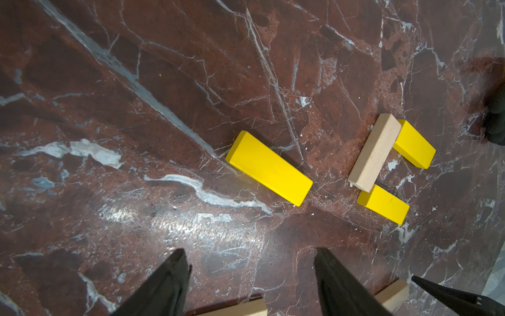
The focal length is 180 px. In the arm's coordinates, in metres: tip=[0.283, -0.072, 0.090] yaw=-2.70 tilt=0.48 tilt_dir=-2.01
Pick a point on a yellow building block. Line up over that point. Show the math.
Yellow building block: pixel (251, 157)
Going straight down, the gripper lands at: (220, 199)
Gap right in the image ≈ 0.025 m
Gap up in the image ≈ 0.039 m
Image right, in the arm's axes = (cos(yaw), sin(yaw)) = (cos(-2.70), sin(-2.70)) = (-0.904, -0.427)
Image up, in the arm's axes = (-sin(yaw), cos(yaw)) = (0.427, -0.904)
Move = gap right × image right + gap up × image up = 0.025 × (-0.904, -0.427) + 0.039 × (0.427, -0.904) = (-0.006, -0.046) m
New position = tip + move = (0.283, -0.072) + (-0.006, -0.046) = (0.277, -0.118) m
Distance to move = √((-0.006)² + (-0.046)²) = 0.046 m
Already lined up (within 0.02 m)? 0.046 ≥ 0.02, so no
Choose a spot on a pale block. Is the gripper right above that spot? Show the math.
Pale block: pixel (379, 143)
Going straight down, the gripper lands at: (220, 199)
Gap right in the image ≈ 0.191 m
Gap up in the image ≈ 0.044 m
Image right, in the arm's axes = (cos(yaw), sin(yaw)) = (cos(-2.70), sin(-2.70)) = (-0.904, -0.427)
Image up, in the arm's axes = (-sin(yaw), cos(yaw)) = (0.427, -0.904)
Move = gap right × image right + gap up × image up = 0.191 × (-0.904, -0.427) + 0.044 × (0.427, -0.904) = (-0.154, -0.121) m
New position = tip + move = (0.283, -0.072) + (-0.154, -0.121) = (0.129, -0.193) m
Distance to move = √((-0.154)² + (-0.121)²) = 0.196 m
Lined up (within 0.02 m)? 0.196 ≥ 0.02, so no
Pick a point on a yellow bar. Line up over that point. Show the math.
Yellow bar: pixel (379, 200)
Going straight down, the gripper lands at: (220, 199)
Gap right in the image ≈ 0.205 m
Gap up in the image ≈ -0.027 m
Image right, in the arm's axes = (cos(yaw), sin(yaw)) = (cos(-2.70), sin(-2.70)) = (-0.904, -0.427)
Image up, in the arm's axes = (-sin(yaw), cos(yaw)) = (0.427, -0.904)
Move = gap right × image right + gap up × image up = 0.205 × (-0.904, -0.427) + (-0.027) × (0.427, -0.904) = (-0.197, -0.063) m
New position = tip + move = (0.283, -0.072) + (-0.197, -0.063) = (0.086, -0.135) m
Distance to move = √((-0.197)² + (-0.063)²) = 0.207 m
Already lined up (within 0.02 m)? 0.207 ≥ 0.02, so no
